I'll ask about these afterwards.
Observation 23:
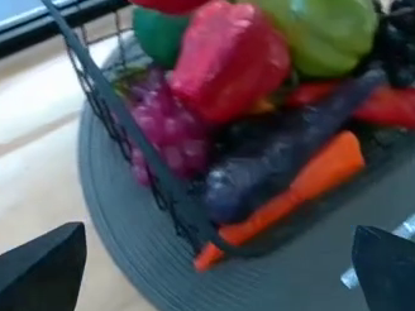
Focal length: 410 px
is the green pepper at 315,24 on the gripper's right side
Yes.
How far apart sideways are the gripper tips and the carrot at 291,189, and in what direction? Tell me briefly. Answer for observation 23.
It comes to 5.6 centimeters right.
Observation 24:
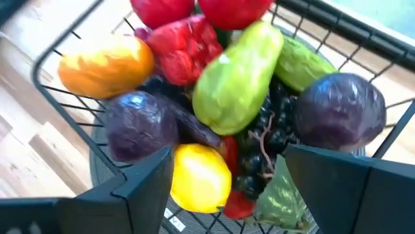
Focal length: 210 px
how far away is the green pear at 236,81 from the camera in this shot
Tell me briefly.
It's roughly 15.9 centimeters from the lens.
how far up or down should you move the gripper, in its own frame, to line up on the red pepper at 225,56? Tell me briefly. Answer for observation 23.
Shift 3.8 centimeters up to line up.
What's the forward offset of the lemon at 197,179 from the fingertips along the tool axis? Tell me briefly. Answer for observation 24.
Roughly 4.3 centimeters ahead of the tips.
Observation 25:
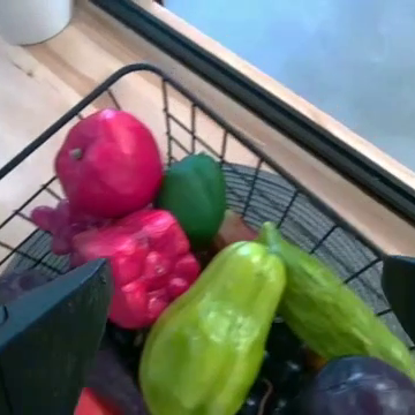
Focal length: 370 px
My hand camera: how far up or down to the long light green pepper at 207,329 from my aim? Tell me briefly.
6.4 centimeters down in the wrist view.
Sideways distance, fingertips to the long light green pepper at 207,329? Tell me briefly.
About 1.3 centimeters left, I think.
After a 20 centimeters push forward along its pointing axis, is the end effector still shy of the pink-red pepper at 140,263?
No.
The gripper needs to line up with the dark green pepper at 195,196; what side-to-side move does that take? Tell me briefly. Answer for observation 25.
It comes to 2.2 centimeters left.
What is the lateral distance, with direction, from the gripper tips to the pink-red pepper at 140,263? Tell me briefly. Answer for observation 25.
About 5.1 centimeters left.
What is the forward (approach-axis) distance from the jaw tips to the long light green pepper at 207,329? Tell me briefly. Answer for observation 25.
Something like 5.5 centimeters.
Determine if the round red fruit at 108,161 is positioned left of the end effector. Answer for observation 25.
Yes.
